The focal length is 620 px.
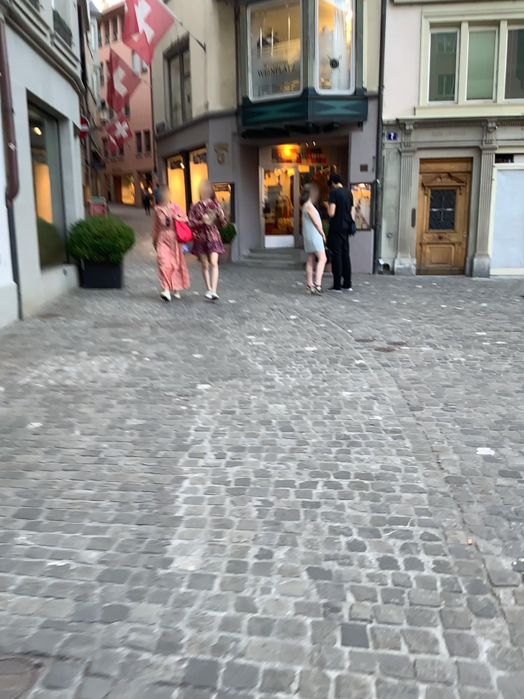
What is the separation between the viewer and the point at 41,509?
2672mm

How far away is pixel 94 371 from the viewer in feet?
16.4

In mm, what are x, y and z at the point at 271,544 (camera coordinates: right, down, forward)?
(35, 754, 2418)

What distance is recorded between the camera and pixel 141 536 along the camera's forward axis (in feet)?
8.11

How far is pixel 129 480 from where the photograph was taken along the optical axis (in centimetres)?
298

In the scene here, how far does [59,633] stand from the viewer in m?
1.91

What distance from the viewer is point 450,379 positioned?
4.74 meters

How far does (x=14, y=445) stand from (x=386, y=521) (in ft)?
6.65

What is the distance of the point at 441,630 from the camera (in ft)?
6.34

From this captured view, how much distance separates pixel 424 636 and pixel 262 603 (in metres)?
0.51

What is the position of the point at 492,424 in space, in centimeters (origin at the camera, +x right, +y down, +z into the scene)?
(138, 45, 375)

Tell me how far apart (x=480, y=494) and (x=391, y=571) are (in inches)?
31.5

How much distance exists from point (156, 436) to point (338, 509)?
1.29 metres

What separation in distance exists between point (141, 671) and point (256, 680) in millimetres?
320

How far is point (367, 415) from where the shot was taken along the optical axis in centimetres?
396

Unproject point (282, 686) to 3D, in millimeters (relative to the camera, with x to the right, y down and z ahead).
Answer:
(56, 911, 1704)

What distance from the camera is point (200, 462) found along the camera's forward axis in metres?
3.21

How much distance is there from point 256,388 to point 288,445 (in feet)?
3.69
